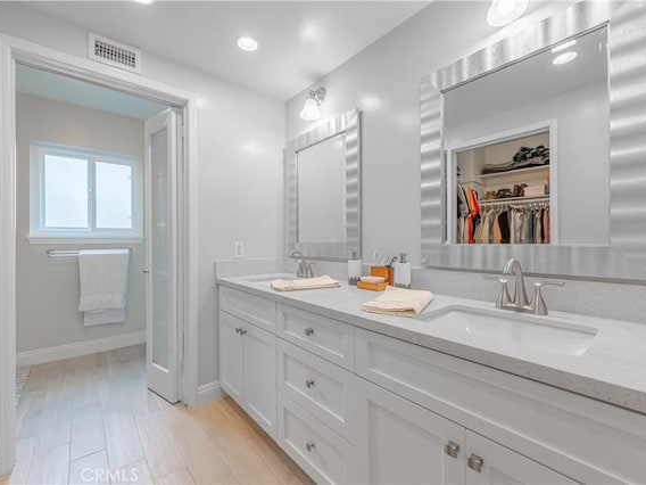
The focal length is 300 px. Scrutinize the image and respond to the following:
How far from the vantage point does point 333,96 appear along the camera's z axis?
207 centimetres

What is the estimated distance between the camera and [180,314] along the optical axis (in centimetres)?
208

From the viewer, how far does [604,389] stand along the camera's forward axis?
0.57 m

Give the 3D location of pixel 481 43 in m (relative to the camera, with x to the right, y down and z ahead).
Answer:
(0.70, -0.87, 1.32)

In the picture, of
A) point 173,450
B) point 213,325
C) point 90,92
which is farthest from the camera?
point 90,92

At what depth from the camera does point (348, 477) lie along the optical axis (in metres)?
1.12

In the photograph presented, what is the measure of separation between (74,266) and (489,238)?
11.6ft

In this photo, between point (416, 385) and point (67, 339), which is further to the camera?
point (67, 339)

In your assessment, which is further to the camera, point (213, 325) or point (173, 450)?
point (213, 325)

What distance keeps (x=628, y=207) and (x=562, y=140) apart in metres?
0.31

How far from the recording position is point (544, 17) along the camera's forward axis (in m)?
1.15

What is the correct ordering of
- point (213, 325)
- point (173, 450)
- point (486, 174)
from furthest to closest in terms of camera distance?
point (213, 325), point (173, 450), point (486, 174)

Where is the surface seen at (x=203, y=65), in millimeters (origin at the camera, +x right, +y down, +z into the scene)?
(-823, -1211, 2040)

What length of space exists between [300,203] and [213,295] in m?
0.94

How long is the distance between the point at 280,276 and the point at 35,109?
9.10 feet

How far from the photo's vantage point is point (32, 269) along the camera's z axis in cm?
269

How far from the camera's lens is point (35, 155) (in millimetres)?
2775

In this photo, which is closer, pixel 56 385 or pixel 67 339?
pixel 56 385

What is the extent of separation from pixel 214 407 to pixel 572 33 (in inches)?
105

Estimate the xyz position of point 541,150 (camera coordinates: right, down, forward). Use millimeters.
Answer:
(829, -347, 1140)

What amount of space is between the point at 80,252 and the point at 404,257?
3073 mm

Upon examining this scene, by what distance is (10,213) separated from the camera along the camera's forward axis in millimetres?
1460

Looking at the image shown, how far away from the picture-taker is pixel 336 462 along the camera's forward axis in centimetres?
119
